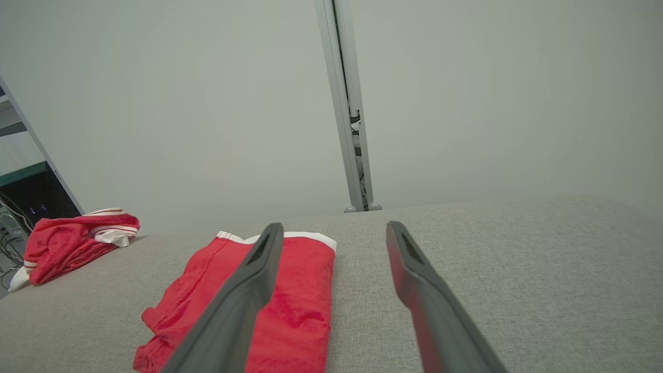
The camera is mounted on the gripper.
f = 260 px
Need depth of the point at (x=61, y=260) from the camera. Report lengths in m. About 0.421 m from the camera.
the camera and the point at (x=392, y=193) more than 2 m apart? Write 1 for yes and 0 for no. 0
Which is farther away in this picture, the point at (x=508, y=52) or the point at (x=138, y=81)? That would be the point at (x=138, y=81).
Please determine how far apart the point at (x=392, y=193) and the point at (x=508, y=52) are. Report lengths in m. Looks like 0.402 m.
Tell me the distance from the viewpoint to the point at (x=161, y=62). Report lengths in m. Its depth is about 0.625 m.
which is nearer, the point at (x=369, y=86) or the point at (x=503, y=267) The point at (x=503, y=267) is nearer the lens.
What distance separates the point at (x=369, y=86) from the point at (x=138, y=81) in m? Somewhere around 0.595 m.
